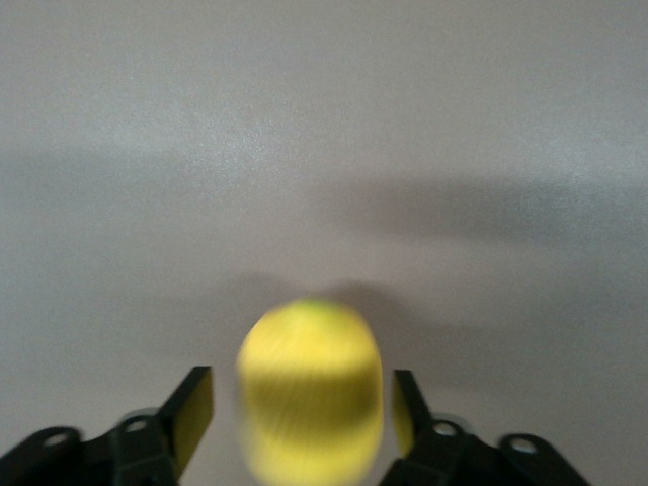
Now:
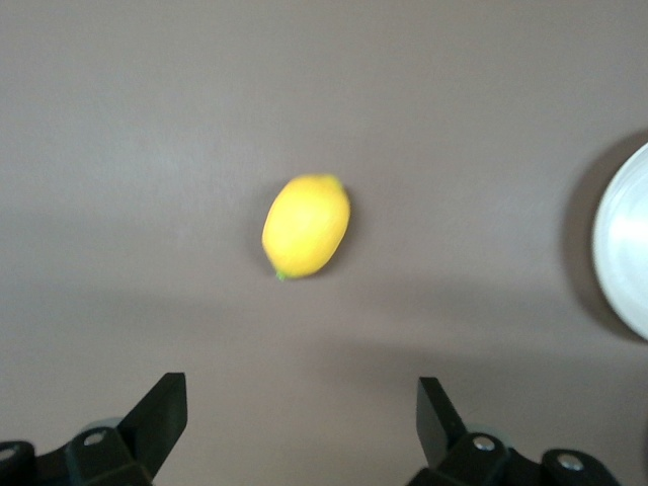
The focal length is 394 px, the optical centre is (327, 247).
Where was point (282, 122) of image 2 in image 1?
[250, 179]
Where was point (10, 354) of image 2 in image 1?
out of view
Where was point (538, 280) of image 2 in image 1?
out of view
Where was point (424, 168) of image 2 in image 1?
[496, 237]
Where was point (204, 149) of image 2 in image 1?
[133, 233]
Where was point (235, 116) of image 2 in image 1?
[173, 177]
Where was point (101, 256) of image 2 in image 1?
[17, 396]
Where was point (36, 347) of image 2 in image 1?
out of view
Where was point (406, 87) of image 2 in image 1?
[458, 98]
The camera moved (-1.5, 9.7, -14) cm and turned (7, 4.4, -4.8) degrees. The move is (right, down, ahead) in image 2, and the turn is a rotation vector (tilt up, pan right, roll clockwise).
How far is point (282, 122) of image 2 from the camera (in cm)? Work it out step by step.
Same point in image 1: (250, 179)
Lens distortion: small
With the camera's turn undone = (250, 179) rotated by (-7, -4.4, 4.8) degrees = (223, 220)
Disparity in y = 220 − 122 = 98 px
Pixels from centre = 220 − 247 = -27 px
Depth = (focal length × move down − pixels from centre × move ahead) / disparity = (394 × 9.7 − (-27) × (-14)) / 98 = (3821.8 − 378) / 98 = 3443.8 / 98 = 35.1 cm
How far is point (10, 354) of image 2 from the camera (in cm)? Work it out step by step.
Same point in image 1: out of view, so can't triangulate
Depth by eye ≈ 36.6 cm
